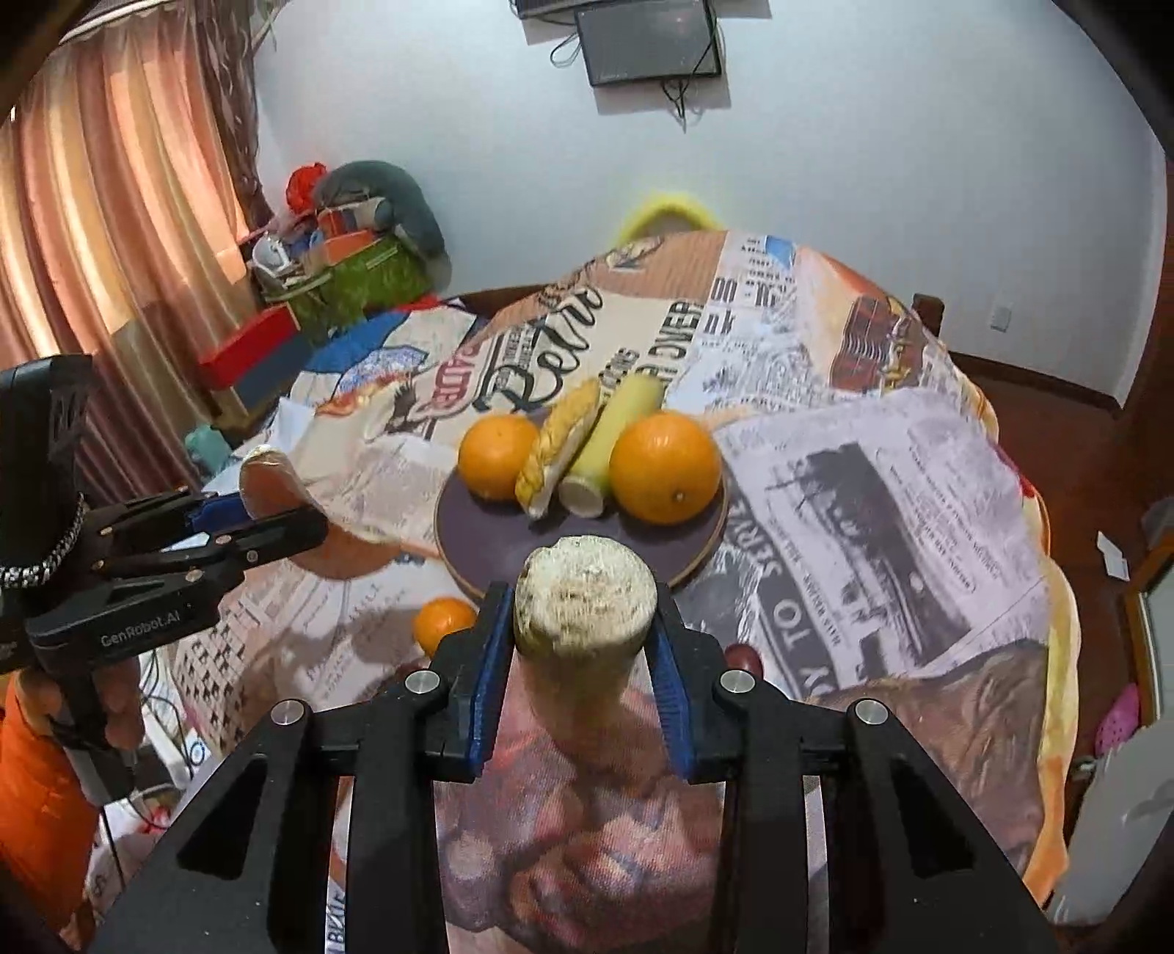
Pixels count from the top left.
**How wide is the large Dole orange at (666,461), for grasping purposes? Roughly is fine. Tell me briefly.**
To fit around the large Dole orange at (666,461), the fingers should spread 6cm.

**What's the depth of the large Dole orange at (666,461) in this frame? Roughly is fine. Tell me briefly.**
The large Dole orange at (666,461) is at a depth of 24cm.

